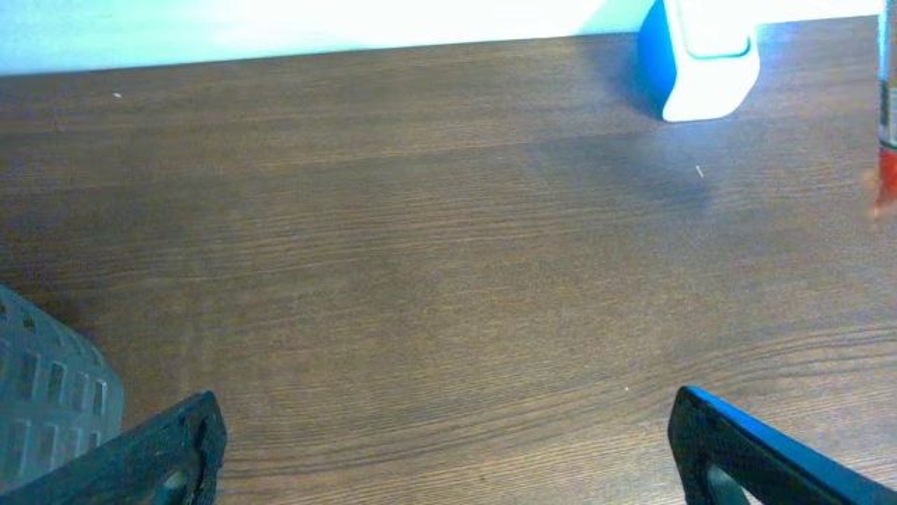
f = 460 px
Relative to the gripper, the grey basket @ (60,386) is on the left.
